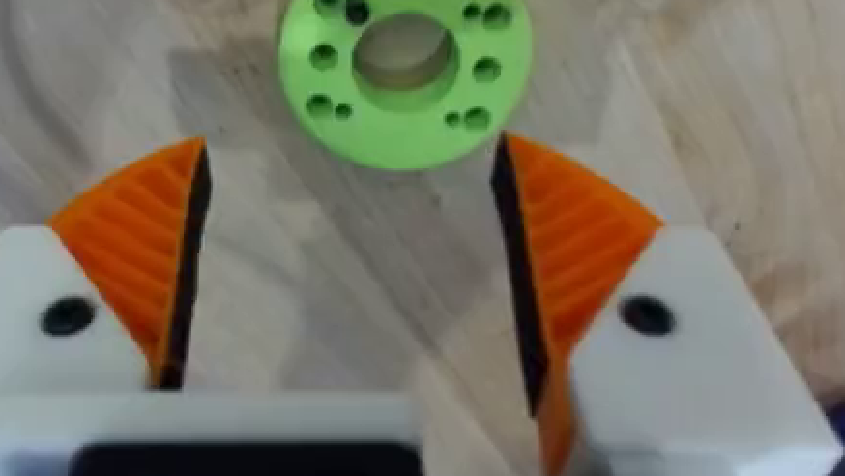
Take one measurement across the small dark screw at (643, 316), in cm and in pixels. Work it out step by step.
Physical size ≈ 1.0 cm
Opposite edges: (621, 316), (673, 316)
Size in pixels = 673 - 621 = 52 px
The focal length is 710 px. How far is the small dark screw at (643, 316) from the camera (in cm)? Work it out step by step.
Distance = focal length · physical size / size in pixels = 710 · 1.0 / 52 = 13.7 cm
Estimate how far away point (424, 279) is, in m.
0.317
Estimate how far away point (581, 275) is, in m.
0.152
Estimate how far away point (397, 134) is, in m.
0.260
